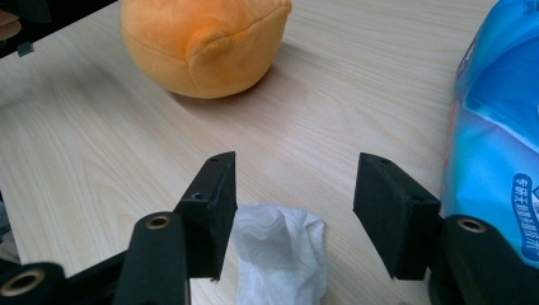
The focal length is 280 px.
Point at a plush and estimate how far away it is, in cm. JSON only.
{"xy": [202, 43], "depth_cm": 19.0}
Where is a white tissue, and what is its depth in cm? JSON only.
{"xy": [277, 231], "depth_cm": 12.5}
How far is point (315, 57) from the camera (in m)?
0.279
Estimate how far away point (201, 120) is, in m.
0.254
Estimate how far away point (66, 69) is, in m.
0.375
